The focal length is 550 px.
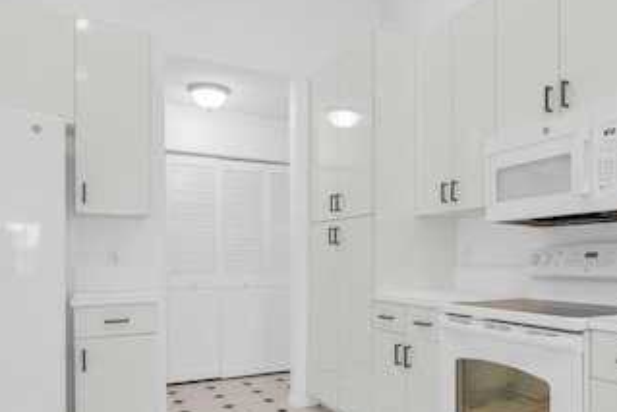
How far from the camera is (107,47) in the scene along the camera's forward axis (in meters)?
3.46

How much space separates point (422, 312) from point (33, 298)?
1834 millimetres

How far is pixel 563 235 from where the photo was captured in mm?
2613

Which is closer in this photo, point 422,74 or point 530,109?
point 530,109

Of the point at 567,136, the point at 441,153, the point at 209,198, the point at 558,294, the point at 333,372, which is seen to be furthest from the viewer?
the point at 209,198

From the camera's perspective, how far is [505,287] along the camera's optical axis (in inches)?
115

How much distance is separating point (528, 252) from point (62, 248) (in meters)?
2.33

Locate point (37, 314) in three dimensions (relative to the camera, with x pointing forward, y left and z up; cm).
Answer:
(261, 122, -51)

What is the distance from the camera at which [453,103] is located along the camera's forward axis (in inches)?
118

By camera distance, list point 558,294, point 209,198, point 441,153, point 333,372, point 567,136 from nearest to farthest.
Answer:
1. point 567,136
2. point 558,294
3. point 441,153
4. point 333,372
5. point 209,198

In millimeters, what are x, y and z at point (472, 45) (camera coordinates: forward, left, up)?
(2846, -867, 819)

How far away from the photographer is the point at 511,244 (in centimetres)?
291

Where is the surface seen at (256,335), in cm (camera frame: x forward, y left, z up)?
(526, 48, -127)

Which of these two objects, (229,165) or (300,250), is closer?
(300,250)

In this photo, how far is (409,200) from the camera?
10.9 feet

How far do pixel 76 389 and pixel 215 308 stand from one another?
2.13 meters

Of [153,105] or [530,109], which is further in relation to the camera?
[153,105]

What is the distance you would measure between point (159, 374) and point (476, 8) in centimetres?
297

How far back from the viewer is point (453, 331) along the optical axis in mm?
2360

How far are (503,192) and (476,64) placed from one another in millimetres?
715

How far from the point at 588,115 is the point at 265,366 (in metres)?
4.02

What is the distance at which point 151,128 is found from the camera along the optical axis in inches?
151

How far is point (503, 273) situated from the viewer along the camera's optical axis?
2946mm
